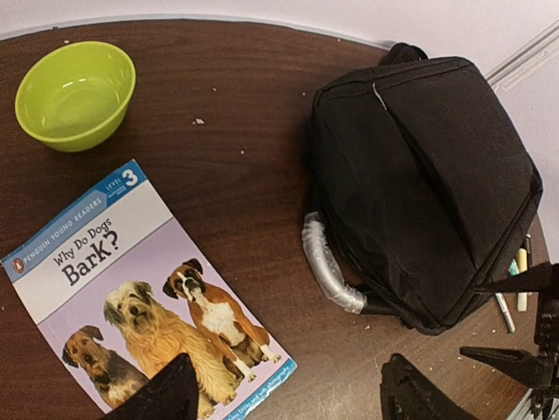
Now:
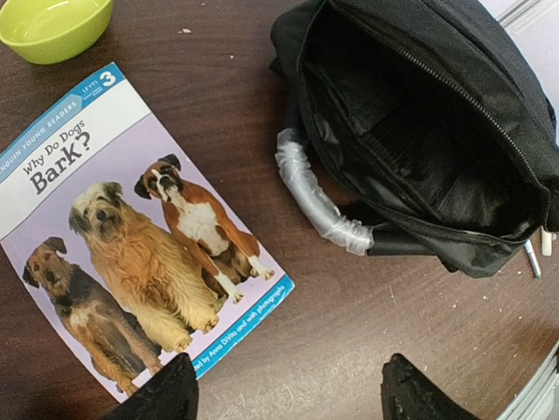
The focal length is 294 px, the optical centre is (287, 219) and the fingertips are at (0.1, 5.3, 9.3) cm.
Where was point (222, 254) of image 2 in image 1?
[239, 344]
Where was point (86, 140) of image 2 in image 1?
[114, 239]
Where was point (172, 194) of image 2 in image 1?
[196, 295]
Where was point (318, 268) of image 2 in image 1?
[315, 348]
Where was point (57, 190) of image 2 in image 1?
[90, 284]
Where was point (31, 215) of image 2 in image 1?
[65, 304]
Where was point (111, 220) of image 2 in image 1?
[143, 315]
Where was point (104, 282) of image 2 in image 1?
[139, 365]
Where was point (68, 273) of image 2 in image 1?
[105, 357]
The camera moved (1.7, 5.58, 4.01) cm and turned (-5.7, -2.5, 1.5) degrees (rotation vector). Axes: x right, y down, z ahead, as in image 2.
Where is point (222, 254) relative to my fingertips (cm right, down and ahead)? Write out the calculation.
In image 1: (239, 344)
Lens distortion: too large to triangulate
Estimated depth ~ 19.2 cm
Right of the camera = (x - centre x) * depth / focal length = (222 - 287) * 19.2 / 294 = -4.2 cm
Down from the camera = (y - centre y) * depth / focal length = (254 - 219) * 19.2 / 294 = 2.3 cm
Offset = (right, down, depth) - fingertips = (-4.2, 2.3, 19.2) - (0.1, 5.3, 9.3) = (-4.3, -3.0, 9.9) cm
Between the fingers? no
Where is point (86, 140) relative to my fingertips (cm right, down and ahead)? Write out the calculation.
In image 1: (114, 239)
Lens distortion: too large to triangulate
Estimated depth ~ 17.5 cm
Right of the camera ~ -14.6 cm
Down from the camera ~ -5.7 cm
Offset = (right, down, depth) - fingertips = (-14.6, -5.7, 17.5) - (0.1, 5.3, 9.3) = (-14.7, -11.0, 8.2) cm
Between the fingers? no
